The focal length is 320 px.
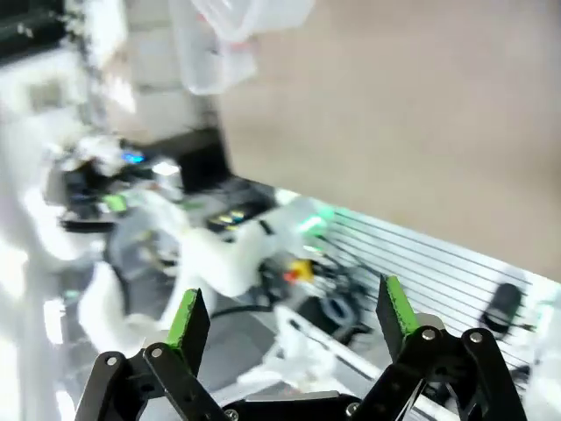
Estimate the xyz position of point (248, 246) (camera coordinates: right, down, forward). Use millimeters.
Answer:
(-85, 75, 831)

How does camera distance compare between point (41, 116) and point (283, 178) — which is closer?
point (283, 178)

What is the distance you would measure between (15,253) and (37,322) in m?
0.99

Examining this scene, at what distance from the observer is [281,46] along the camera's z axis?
0.61 m

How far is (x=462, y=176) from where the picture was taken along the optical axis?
1.415ft

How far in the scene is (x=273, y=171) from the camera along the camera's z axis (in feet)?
2.68

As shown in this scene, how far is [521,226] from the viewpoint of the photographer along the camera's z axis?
14.70 inches

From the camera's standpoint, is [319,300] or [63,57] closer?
[319,300]

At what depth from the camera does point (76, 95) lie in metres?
4.05

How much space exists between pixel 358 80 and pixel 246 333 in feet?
10.68

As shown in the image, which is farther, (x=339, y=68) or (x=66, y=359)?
(x=66, y=359)

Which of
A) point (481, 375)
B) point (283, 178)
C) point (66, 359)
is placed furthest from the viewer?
point (66, 359)

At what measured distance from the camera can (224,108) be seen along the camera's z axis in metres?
0.89

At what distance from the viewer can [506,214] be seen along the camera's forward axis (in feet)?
1.28

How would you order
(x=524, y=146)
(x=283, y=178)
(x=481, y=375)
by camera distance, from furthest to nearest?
1. (x=283, y=178)
2. (x=524, y=146)
3. (x=481, y=375)

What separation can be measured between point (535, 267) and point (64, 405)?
3.78 meters

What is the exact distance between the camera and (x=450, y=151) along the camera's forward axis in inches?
17.02

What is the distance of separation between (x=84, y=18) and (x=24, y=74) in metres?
1.27

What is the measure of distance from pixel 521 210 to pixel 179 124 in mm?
2971

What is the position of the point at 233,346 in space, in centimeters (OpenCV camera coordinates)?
(-50.9, 138.1, 321.9)

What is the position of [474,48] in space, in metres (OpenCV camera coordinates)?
(0.264, -0.230, 0.334)

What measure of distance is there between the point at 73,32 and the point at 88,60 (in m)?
0.59

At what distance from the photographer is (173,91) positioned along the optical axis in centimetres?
277.8
